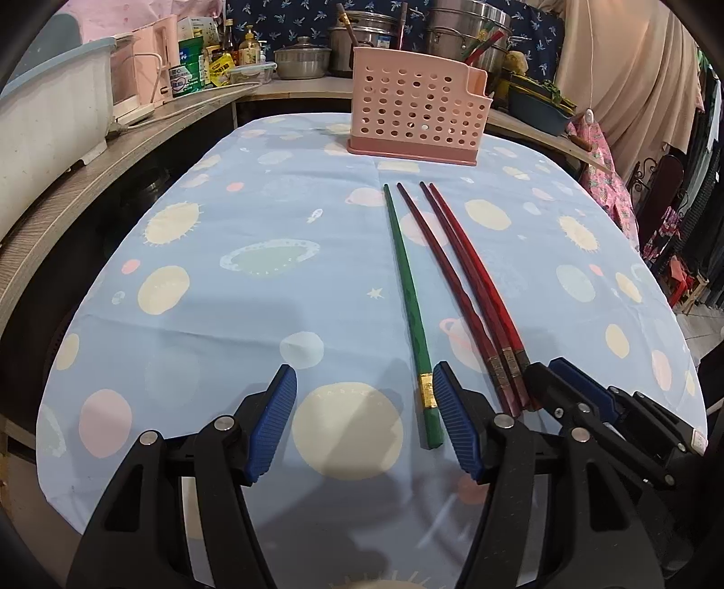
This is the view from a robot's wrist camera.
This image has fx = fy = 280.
is there a green chopstick here
(yes/no)

Yes.

For this image, determine the depth of the spot at pixel (305, 60). A rough figure will do.

Approx. 61 centimeters.

Find the light blue tablecloth. Give the pixel, then the depth in centimetres.

(226, 317), 16 centimeters

